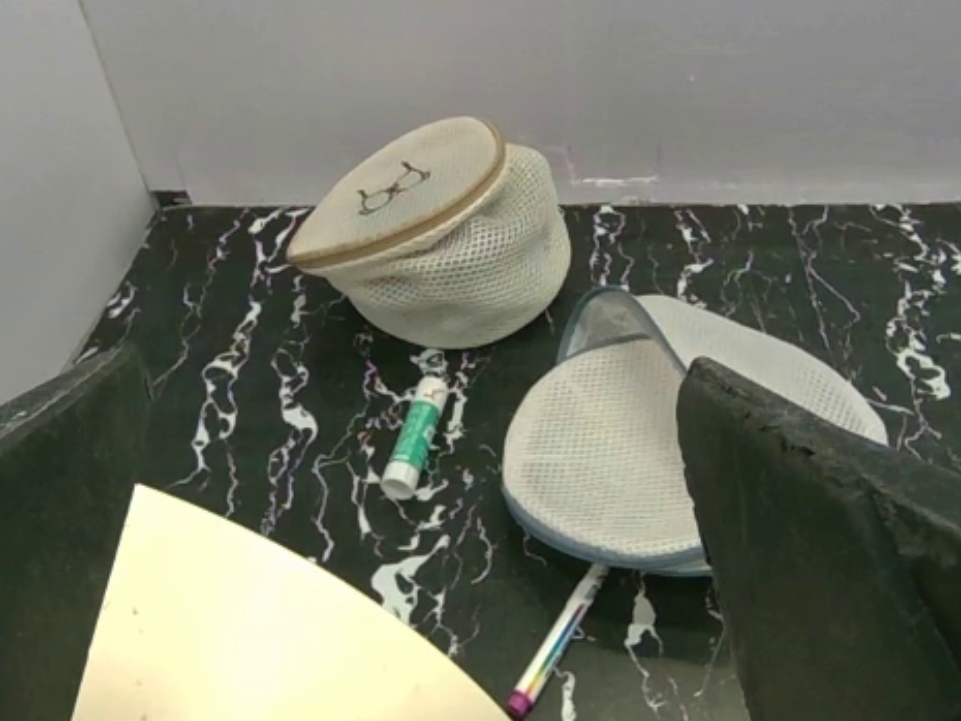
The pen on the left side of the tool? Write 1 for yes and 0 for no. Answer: 0
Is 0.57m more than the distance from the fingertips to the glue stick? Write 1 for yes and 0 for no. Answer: 1
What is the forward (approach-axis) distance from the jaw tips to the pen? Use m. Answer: 0.038m
